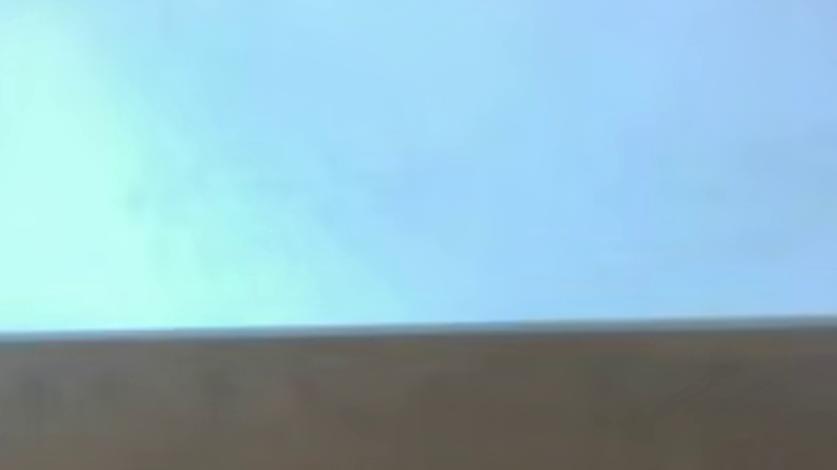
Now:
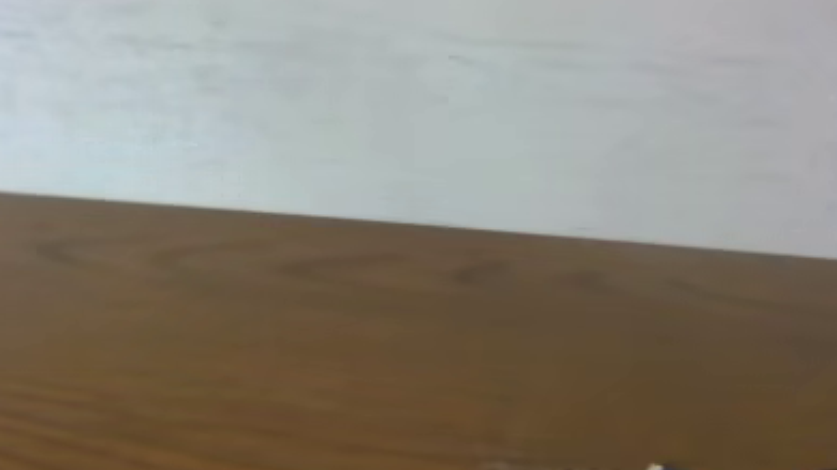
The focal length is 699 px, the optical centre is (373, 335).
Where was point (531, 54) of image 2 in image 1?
[644, 159]
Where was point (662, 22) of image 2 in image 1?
[776, 114]
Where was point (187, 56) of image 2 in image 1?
[321, 196]
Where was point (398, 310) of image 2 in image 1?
[537, 421]
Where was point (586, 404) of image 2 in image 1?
out of view
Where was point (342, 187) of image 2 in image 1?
[470, 297]
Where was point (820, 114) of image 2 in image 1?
out of view
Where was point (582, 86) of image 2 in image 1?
[700, 183]
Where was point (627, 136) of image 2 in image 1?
[753, 224]
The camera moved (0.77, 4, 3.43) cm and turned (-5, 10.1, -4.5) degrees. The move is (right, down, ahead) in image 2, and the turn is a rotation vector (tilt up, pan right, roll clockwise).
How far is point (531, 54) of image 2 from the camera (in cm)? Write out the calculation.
In image 1: (644, 159)
Lens distortion: small
Corrected for the turn = (644, 159) rotated by (5, -10.1, 4.5) degrees = (529, 120)
Disparity in y = 120 - 54 = 66 px
Pixels from centre = 120 - 335 = -215 px
Depth = (focal length × move down - pixels from centre × move ahead) / disparity = (699 × 4 - (-215) × 3.43) / 66 = (2796 - (-737.45)) / 66 = 3533.45 / 66 = 53.5 cm
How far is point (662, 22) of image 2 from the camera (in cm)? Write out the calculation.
In image 1: (776, 114)
Lens distortion: small
Corrected for the turn = (776, 114) rotated by (5, -10.1, 4.5) degrees = (651, 93)
Disparity in y = 93 - 22 = 71 px
Pixels from centre = 93 - 335 = -242 px
Depth = (focal length × move down - pixels from centre × move ahead) / disparity = (699 × 4 - (-242) × 3.43) / 71 = (2796 - (-830.06)) / 71 = 3626.06 / 71 = 51.1 cm
